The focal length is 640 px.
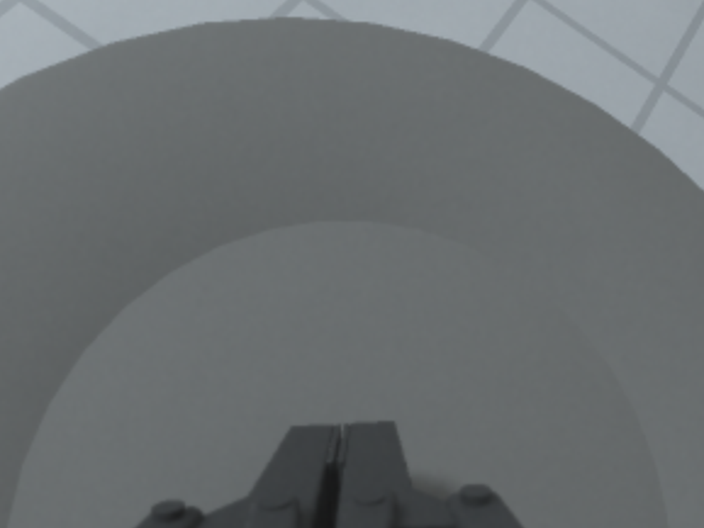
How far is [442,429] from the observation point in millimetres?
151

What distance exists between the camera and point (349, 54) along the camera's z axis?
17.6cm

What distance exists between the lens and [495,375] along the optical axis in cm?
15.8

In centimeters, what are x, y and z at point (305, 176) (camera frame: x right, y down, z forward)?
(-1.1, -2.2, 16.7)

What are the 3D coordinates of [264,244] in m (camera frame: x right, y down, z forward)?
(-0.021, -0.004, 0.161)

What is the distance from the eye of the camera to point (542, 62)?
8.11 inches

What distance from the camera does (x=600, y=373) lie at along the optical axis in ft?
0.537

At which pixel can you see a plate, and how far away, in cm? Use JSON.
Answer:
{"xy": [261, 295], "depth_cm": 15.6}

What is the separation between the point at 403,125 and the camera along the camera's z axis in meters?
0.174

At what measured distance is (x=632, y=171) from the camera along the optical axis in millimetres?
179

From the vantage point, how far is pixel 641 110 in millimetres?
206
